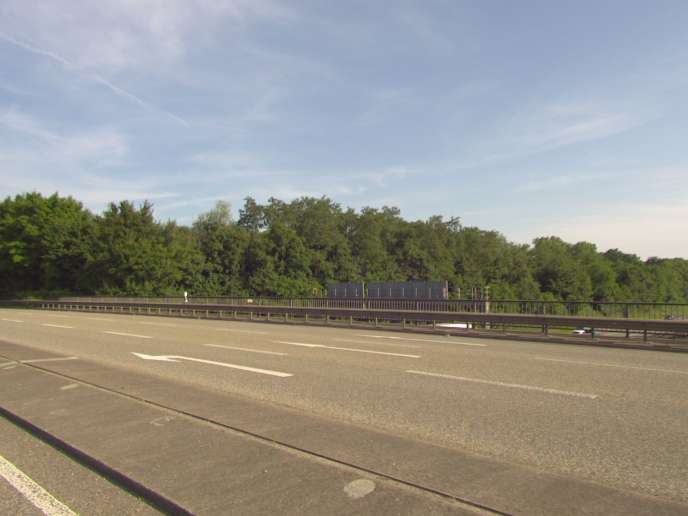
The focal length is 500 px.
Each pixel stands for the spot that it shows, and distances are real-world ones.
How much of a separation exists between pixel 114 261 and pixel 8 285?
25834 millimetres

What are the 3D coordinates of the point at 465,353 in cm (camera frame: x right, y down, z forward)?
(285, 218, 1164)

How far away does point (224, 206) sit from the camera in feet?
214

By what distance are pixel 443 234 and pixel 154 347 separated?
6808 cm

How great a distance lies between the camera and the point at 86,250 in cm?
5319

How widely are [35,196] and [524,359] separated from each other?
205 feet

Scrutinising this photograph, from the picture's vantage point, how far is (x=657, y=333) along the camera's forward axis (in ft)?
46.2

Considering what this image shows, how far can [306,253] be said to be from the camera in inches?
2363

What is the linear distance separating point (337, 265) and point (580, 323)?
4976 cm

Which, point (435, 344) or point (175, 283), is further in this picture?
point (175, 283)

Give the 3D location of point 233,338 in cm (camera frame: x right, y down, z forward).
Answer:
(-342, 242, 1541)

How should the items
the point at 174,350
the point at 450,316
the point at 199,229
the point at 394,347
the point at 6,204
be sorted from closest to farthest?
the point at 174,350
the point at 394,347
the point at 450,316
the point at 6,204
the point at 199,229

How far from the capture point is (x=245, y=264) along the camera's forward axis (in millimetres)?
55751

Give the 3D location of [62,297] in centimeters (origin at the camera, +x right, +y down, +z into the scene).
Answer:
(-2782, 378, 4950)

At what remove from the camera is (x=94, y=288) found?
47292 millimetres

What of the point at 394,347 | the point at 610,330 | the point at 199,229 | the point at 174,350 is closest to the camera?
the point at 174,350

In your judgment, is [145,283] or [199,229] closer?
[145,283]

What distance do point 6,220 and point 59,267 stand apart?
767cm

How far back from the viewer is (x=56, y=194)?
60086mm

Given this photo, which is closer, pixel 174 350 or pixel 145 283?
pixel 174 350

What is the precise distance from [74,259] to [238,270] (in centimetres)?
1664

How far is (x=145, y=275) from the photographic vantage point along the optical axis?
4625 cm

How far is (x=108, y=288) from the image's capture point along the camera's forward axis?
147 feet
